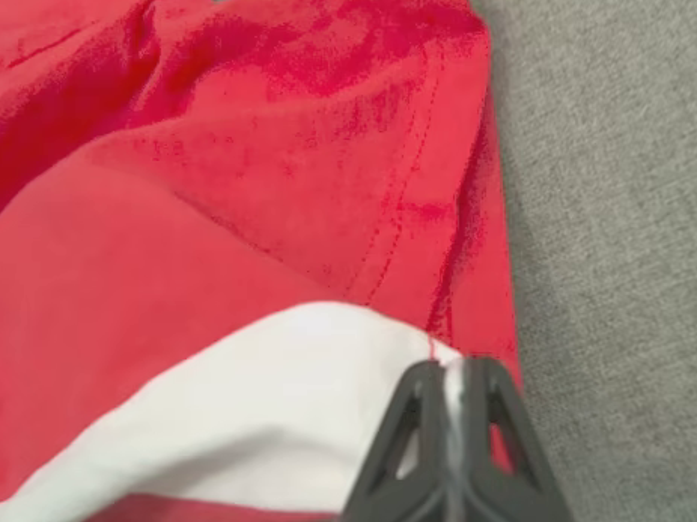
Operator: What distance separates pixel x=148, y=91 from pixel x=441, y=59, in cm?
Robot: Approximately 9.0cm.
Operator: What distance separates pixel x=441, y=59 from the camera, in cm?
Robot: 17.4cm, roughly.
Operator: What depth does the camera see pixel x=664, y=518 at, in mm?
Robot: I'd say 134mm.
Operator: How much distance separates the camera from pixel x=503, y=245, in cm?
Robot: Close to 15.7cm.
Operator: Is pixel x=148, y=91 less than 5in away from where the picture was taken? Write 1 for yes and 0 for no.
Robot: 0
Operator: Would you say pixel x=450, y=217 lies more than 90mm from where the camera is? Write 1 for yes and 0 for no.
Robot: 1
